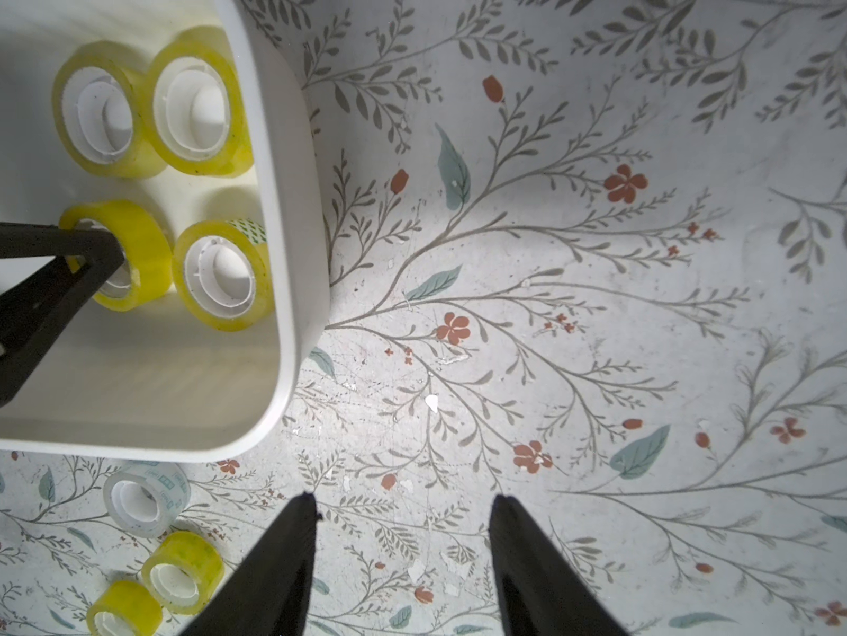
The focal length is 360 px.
**Question:** In which direction and by how much should the end effector translate sideways to align with the yellow-tinted tape roll located at 184,568? No need to be exact. Don't use digits.
**Answer:** left: fifteen centimetres

**Question:** how far should the hand go to the side and up or down to be in front of the yellow roll located at 96,89
No need to be exact. Don't use digits.
**Answer:** left: fourteen centimetres, up: ten centimetres

**Question:** How big a vertical shift, in the tool frame, aims the gripper at the yellow-tinted tape roll located at 184,568? No need to be exact. Don't use digits.
**Answer:** down: sixteen centimetres

**Question:** How far ahead along the tool axis is the yellow-tinted tape roll located at 184,568 from the TCP? No need to be exact. Don't use digits.
**Answer:** seven centimetres

**Question:** Robot, how far forward along the gripper's axis is the yellow roll located at 96,89 from your fingertips? No need to be exact. Don't use digits.
**Answer:** twelve centimetres

